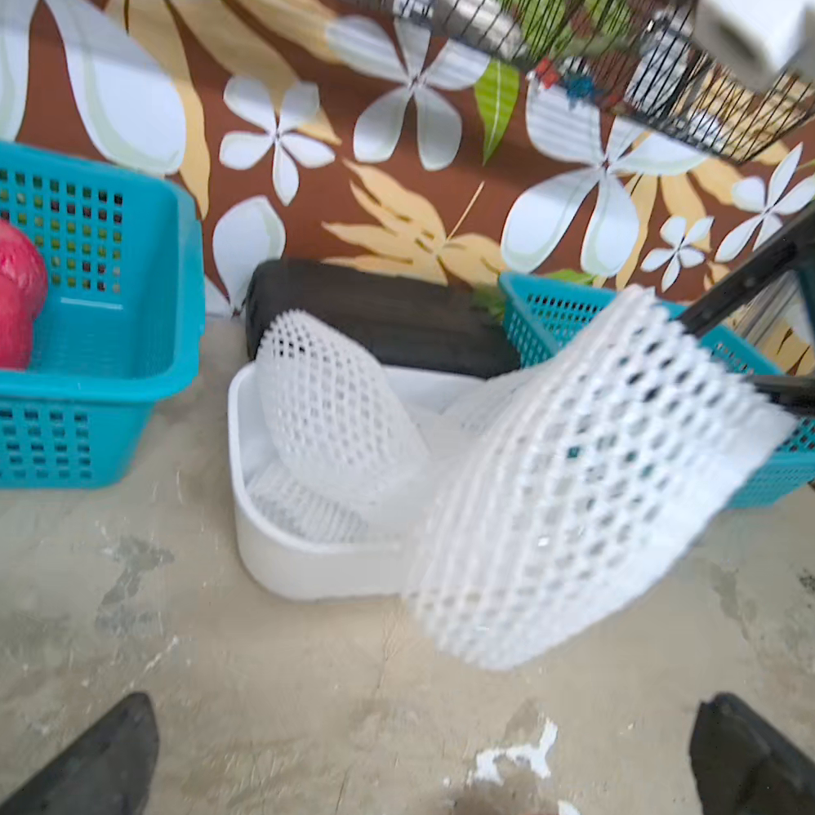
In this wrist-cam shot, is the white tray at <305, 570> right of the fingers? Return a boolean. False
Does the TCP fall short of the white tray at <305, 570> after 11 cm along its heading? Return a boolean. True
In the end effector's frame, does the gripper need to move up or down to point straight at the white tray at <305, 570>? Down
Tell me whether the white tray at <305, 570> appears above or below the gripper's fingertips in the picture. Above
